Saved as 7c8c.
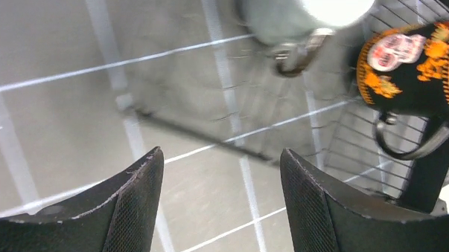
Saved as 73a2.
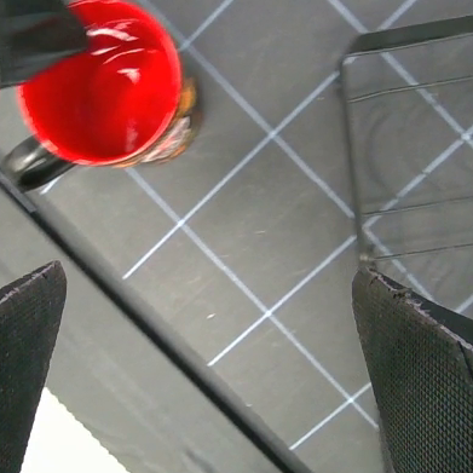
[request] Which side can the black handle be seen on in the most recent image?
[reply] left
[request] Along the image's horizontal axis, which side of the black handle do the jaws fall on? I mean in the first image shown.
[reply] left
